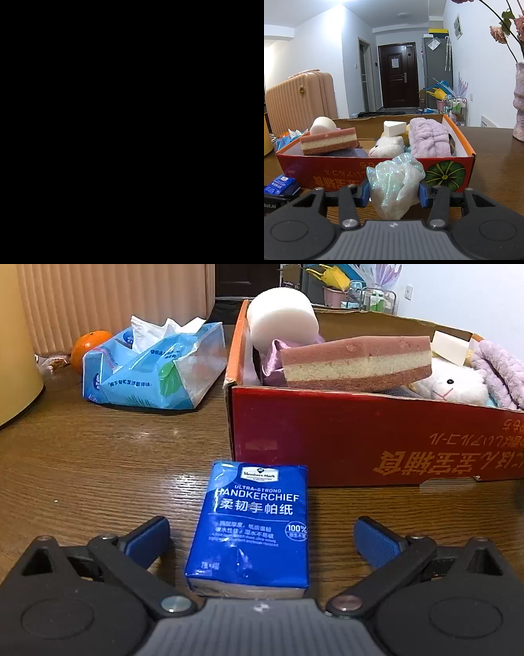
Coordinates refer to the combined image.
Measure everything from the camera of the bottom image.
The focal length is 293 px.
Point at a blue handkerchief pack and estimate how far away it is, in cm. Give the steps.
Location: (253, 526)
Opposite edges: (196, 526), (308, 534)
Apparent size = √((308 − 196)² + (534 − 526)²) = 112 px
Real size ≈ 5.1 cm
Depth = focal length × real size / apparent size = 293 × 5.1 / 112 = 13.3 cm
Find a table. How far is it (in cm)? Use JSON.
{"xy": [69, 468], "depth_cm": 19.2}
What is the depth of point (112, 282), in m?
0.29
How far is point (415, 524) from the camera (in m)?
0.16
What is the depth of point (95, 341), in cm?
28.4
